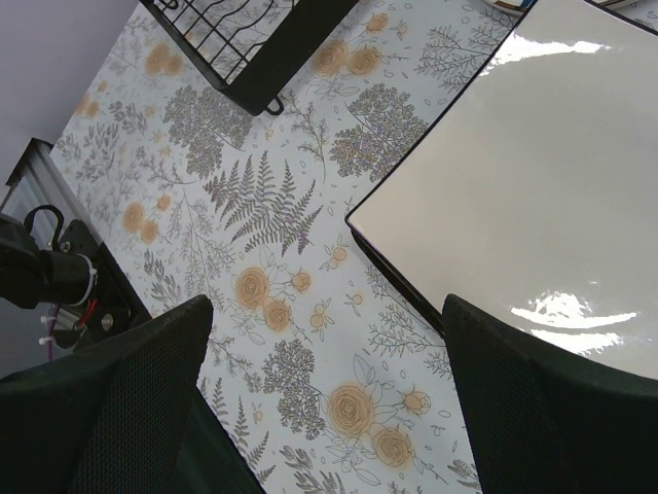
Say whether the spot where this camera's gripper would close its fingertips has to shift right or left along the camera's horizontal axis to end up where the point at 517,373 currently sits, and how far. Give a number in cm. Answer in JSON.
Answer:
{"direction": "right", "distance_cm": 4.3}

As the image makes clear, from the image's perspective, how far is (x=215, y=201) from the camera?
43.4 centimetres

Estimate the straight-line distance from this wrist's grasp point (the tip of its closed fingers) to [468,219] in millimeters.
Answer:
169

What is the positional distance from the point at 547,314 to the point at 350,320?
14.5 cm

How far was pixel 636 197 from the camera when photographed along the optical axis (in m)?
0.255

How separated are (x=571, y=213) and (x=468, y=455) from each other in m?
0.178

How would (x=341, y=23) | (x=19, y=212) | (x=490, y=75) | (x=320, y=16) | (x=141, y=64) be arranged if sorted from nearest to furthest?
(x=490, y=75)
(x=320, y=16)
(x=341, y=23)
(x=141, y=64)
(x=19, y=212)

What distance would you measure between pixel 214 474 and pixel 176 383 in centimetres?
31.3

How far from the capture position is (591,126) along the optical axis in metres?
0.262

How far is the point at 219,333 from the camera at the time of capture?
398 mm

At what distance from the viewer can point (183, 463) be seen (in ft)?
1.278

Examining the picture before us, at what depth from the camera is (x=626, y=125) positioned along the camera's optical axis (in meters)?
0.256

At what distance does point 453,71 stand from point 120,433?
34.1 cm

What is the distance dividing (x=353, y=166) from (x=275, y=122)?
0.109 m

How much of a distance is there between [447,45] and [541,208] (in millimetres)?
163

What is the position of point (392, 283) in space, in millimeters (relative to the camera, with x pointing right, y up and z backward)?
(49, -25, -316)

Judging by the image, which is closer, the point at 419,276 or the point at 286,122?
the point at 419,276

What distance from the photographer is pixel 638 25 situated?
0.794ft

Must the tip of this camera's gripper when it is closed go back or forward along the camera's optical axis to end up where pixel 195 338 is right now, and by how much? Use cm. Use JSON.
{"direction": "back", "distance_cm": 1.9}

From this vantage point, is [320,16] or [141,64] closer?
[320,16]

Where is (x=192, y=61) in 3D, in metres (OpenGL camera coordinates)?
(-0.139, 0.193, -0.408)

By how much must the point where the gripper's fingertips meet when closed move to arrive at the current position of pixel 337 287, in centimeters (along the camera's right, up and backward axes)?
(0.9, -1.1, -19.5)

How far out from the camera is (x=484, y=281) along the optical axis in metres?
0.275

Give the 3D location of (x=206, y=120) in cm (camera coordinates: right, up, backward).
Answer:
(-14.3, 15.1, -46.6)

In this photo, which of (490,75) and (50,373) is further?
(490,75)

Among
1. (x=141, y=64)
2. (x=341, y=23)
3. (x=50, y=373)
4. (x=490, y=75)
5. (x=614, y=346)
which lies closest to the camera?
(x=50, y=373)

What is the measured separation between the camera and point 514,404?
0.089 meters
